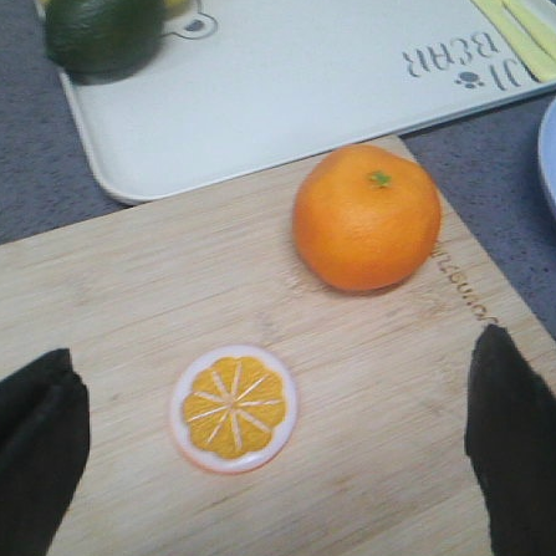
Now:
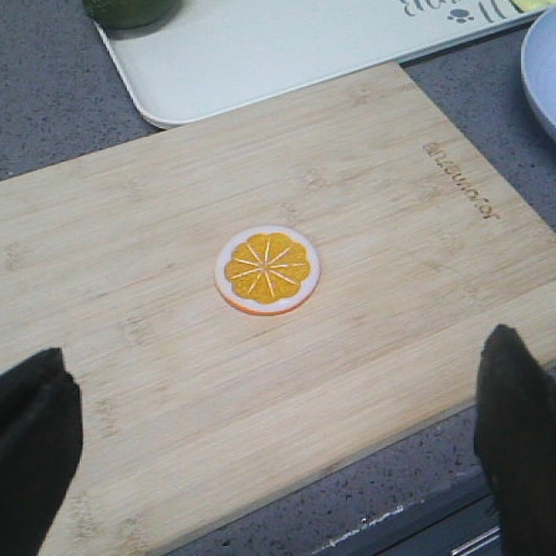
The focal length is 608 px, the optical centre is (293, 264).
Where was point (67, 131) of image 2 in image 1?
[11, 198]
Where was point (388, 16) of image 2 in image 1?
[390, 74]
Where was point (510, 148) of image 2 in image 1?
[524, 249]
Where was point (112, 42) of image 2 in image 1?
[76, 88]
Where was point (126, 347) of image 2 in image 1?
hidden
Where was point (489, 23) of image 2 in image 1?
[501, 90]
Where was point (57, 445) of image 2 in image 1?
on the gripper
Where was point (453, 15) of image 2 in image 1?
[461, 79]
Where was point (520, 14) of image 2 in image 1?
[537, 83]
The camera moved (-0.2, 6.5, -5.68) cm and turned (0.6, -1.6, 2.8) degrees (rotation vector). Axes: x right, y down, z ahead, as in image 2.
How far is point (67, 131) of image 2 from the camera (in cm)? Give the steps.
In image 1: (11, 198)
Lens distortion: small
Corrected for the turn = (11, 198) rotated by (-0.6, 1.6, -2.8) degrees = (29, 218)
Disparity in y = 218 - 131 = 87 px
Pixels from centre = 218 - 264 = -46 px
Depth = (focal length × move down - pixels from centre × move ahead) / disparity = (608 × 6.5 - (-46) × (-5.68)) / 87 = (3952 - 261.28) / 87 = 3690.72 / 87 = 42.4 cm
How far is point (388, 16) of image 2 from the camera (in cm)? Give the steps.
In image 1: (390, 74)
Lens distortion: small
Corrected for the turn = (390, 74) rotated by (-0.6, 1.6, -2.8) degrees = (398, 75)
Disparity in y = 75 - 16 = 59 px
Pixels from centre = 75 - 264 = -189 px
Depth = (focal length × move down - pixels from centre × move ahead) / disparity = (608 × 6.5 - (-189) × (-5.68)) / 59 = (3952 - 1073.52) / 59 = 2878.48 / 59 = 48.8 cm
